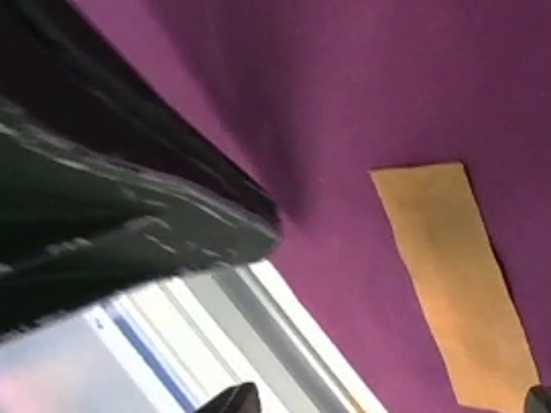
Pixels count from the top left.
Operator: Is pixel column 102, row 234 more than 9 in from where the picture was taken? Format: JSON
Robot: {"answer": false}
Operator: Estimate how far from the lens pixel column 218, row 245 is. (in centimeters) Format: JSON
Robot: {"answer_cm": 17}
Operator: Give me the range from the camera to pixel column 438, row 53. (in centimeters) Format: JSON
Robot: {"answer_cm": 13}
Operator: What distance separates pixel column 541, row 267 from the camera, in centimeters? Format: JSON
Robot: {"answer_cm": 14}
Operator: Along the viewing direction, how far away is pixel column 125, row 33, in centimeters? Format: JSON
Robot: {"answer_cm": 21}
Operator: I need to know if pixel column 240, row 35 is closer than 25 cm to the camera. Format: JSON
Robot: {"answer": true}
